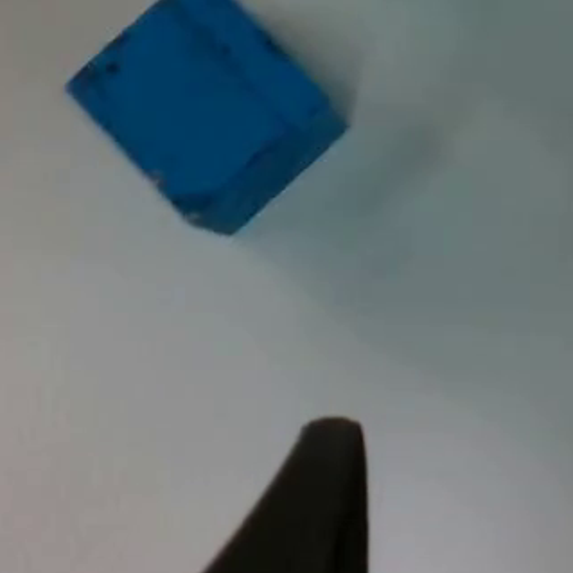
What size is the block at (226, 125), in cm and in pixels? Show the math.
Real span ~ 6.4 cm
Edges: (133, 25), (283, 187)
Span in the image = sqrt((283 - 133)**2 + (187 - 25)**2) = 221 px
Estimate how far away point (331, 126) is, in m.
0.31
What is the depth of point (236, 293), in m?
0.33
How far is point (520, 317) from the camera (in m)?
0.32
